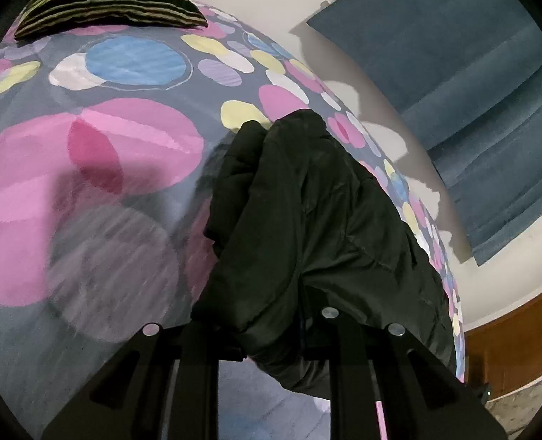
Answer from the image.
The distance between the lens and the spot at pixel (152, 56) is 18.4 centimetres.
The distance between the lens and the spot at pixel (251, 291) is 9.0 centimetres.
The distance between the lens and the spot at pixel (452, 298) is 60.2 centimetres.
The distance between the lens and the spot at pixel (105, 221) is 9.5 centimetres.
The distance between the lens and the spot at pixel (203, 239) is 13.3 centimetres.
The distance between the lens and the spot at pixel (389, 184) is 52.6 centimetres.
